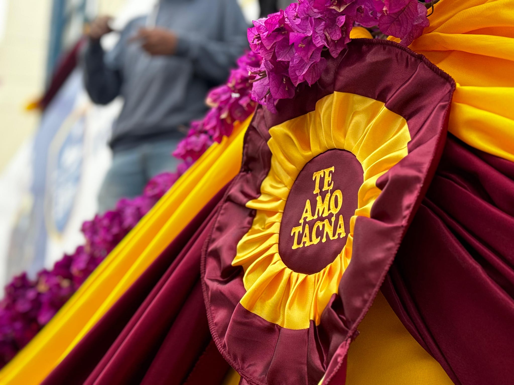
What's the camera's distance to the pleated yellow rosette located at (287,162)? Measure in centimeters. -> Looking through the camera, the pleated yellow rosette located at (287,162) is about 101.9 cm away.
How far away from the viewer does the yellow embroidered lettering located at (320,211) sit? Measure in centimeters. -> Relative to the camera, the yellow embroidered lettering located at (320,211) sits at a depth of 97.3 cm.
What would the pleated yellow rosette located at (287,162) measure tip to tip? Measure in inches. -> Lengthwise, the pleated yellow rosette located at (287,162) comes in at around 11.5 in.
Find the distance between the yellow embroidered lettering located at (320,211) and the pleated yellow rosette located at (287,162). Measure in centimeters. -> Taking depth into account, the yellow embroidered lettering located at (320,211) and the pleated yellow rosette located at (287,162) are 8.5 cm apart.
